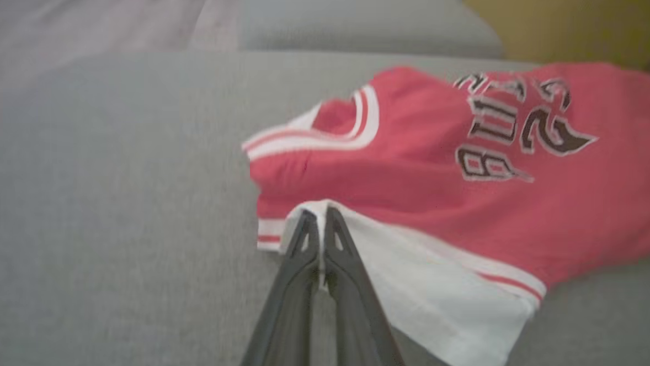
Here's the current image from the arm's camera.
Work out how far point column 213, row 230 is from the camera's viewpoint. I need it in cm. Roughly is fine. 16cm
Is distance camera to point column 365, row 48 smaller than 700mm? Yes
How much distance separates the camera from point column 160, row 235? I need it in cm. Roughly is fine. 16cm
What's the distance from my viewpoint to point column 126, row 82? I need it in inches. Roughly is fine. 10in
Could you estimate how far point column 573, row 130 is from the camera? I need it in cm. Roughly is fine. 24cm
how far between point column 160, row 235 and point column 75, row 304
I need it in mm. 51mm
